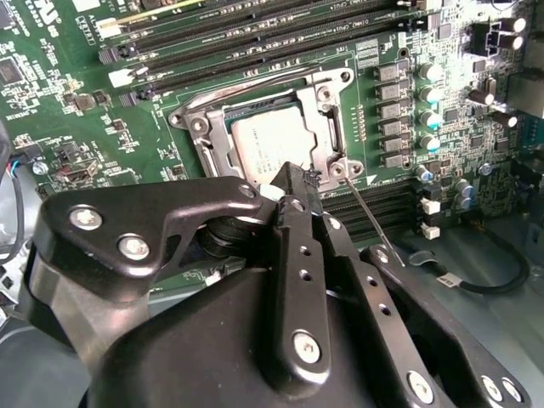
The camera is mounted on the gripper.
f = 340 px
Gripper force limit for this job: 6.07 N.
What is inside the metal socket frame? A silver processor is inside the metal socket frame.
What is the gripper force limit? The gripper force limit is 6.07 N.
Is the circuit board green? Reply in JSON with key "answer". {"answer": "yes"}
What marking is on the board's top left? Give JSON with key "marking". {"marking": "white printed lettering"}
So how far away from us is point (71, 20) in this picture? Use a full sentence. In camera coordinates, point (71, 20) has a depth of 15.9 centimeters.
